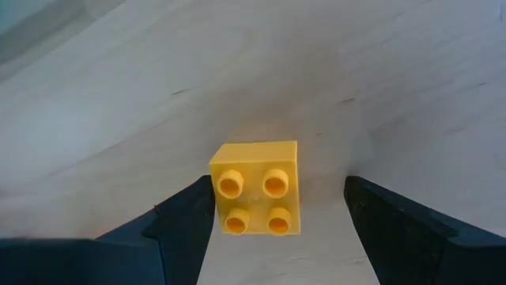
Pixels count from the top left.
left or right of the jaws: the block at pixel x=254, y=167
left
